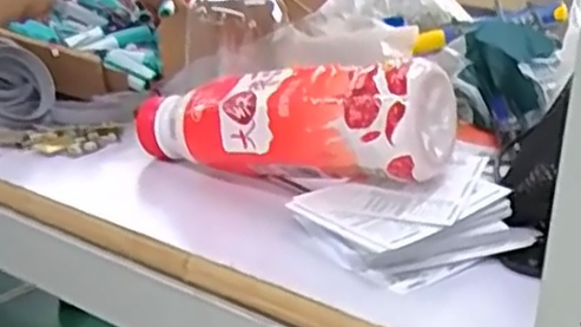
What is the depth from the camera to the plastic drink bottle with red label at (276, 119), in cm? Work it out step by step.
Edge pixels: (133, 121), (456, 121)
Actual size across the line of sight: about 18.8 cm
Apparent size = 456 - 133 = 323 px
Focal length: about 790 px
Depth = focal length * actual size / apparent size = 790 * 18.8 / 323 = 46.0 cm
